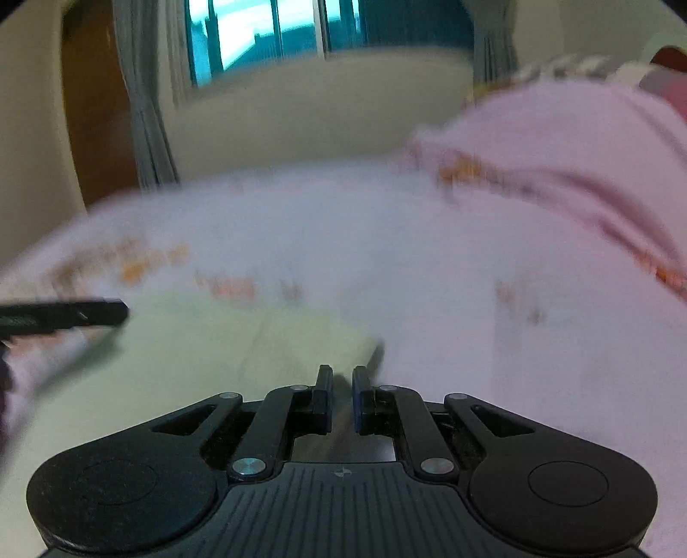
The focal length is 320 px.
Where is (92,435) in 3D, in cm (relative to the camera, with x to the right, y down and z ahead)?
(-13.7, 7.7, 11.9)

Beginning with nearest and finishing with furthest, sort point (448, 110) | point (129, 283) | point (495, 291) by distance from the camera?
point (495, 291) < point (129, 283) < point (448, 110)

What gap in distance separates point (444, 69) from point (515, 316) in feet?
4.865

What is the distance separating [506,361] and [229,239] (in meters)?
0.346

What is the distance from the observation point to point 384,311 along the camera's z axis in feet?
0.724

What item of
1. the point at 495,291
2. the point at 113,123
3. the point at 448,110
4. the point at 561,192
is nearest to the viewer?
the point at 495,291

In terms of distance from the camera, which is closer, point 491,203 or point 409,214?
point 491,203

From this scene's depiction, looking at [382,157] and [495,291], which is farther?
[382,157]

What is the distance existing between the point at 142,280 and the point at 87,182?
238.6 cm

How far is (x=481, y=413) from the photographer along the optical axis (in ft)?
0.254

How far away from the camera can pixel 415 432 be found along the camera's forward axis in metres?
0.069

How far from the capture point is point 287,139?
1.456 meters

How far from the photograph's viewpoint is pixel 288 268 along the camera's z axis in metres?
0.294

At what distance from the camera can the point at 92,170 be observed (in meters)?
1.669

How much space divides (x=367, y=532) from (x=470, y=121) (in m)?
0.561

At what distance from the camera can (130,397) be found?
14.6cm

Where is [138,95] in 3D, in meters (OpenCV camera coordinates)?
(-1.161, -1.121, 1.245)

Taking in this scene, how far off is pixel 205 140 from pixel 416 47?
3.988 feet

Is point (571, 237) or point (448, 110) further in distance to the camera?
point (448, 110)

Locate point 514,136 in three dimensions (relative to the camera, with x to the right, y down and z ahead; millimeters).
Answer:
(216, -201, 328)

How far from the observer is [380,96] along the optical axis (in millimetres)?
1288

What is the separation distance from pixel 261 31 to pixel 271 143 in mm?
688

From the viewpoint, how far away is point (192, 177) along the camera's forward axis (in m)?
1.626
